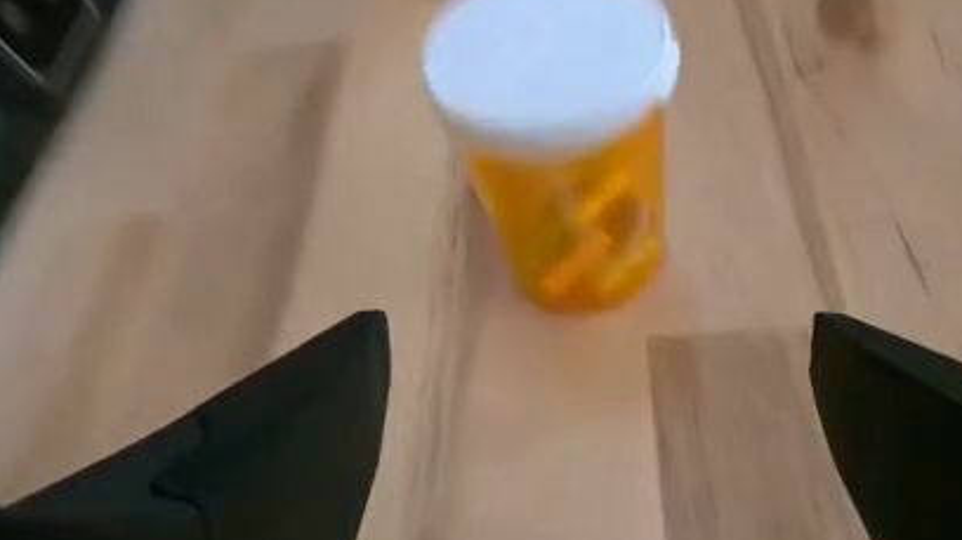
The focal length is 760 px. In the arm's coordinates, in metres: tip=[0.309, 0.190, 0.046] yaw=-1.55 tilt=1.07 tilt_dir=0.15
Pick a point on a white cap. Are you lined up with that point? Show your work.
White cap: at (550, 55)
Going straight down, the gripper lands at: (661, 485)
Offset right in the picture: about -0.008 m
Offset up in the picture: about 0.056 m
Picture right, in the arm's axes = (cos(yaw), sin(yaw)) = (cos(-1.55), sin(-1.55)) = (0.021, -1.000)
Picture up, in the arm's axes = (-sin(yaw), cos(yaw)) = (1.000, 0.021)
Move = offset right * picture right + offset up * picture up = -0.008 * (0.021, -1.000) + 0.056 * (1.000, 0.021) = (0.056, 0.009) m
New position = tip + move = (0.309, 0.190) + (0.056, 0.009) = (0.365, 0.199) m
Distance to move = sqrt(0.056^2 + 0.009^2) = 0.057 m
Lined up (within 0.02 m)? 0.057 >= 0.02, so no
